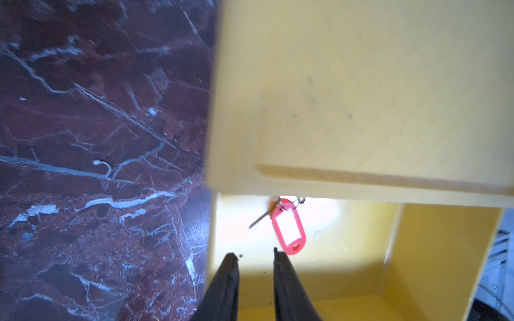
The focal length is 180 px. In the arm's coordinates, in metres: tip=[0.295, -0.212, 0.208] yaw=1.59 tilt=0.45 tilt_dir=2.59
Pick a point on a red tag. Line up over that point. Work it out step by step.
Red tag: at (288, 226)
Where the gripper would land: (240, 222)
Gap right in the picture ≈ 0.037 m
Gap up in the picture ≈ -0.005 m
Picture right, in the arm's axes = (cos(yaw), sin(yaw)) = (cos(1.59), sin(1.59)) = (-0.019, 1.000)
Picture up, in the arm's axes = (-sin(yaw), cos(yaw)) = (-1.000, -0.019)
Move = gap right × picture right + gap up × picture up = 0.037 × (-0.019, 1.000) + (-0.005) × (-1.000, -0.019) = (0.004, 0.037) m
Goal = tip + move = (0.295, -0.212) + (0.004, 0.037) = (0.299, -0.175) m
Length of the move = √(0.004² + 0.037²) = 0.037 m
Already lined up (within 0.02 m)? 0.037 ≥ 0.02, so no
